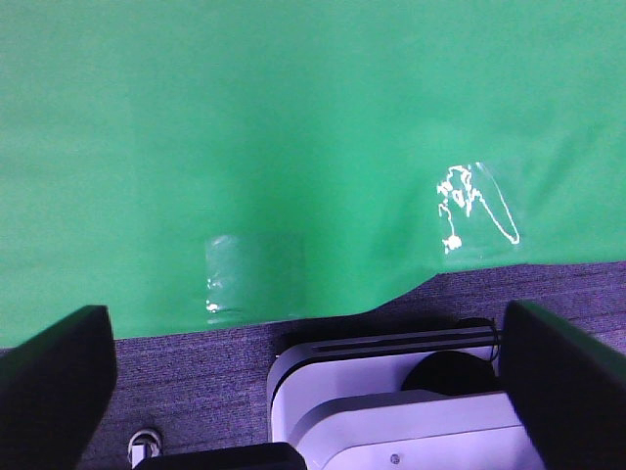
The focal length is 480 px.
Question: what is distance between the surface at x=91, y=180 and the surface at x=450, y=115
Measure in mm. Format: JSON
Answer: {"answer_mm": 228}

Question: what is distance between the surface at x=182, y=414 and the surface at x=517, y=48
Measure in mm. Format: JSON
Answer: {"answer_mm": 846}

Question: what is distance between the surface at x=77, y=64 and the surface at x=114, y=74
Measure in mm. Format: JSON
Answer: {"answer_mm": 22}

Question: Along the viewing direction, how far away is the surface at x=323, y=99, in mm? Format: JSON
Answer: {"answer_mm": 308}

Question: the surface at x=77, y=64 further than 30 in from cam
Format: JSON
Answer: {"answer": false}

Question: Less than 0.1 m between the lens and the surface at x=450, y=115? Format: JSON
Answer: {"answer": false}

